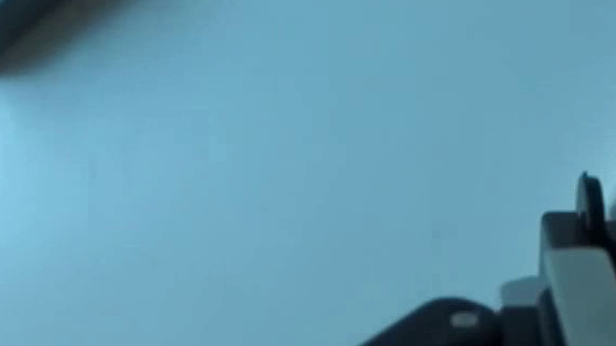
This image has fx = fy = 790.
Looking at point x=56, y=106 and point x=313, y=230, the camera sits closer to point x=313, y=230.
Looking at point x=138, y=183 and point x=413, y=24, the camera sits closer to point x=413, y=24.
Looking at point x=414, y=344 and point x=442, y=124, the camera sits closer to point x=414, y=344.
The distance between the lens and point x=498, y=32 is 245 mm.
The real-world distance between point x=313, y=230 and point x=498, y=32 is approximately 104 mm.
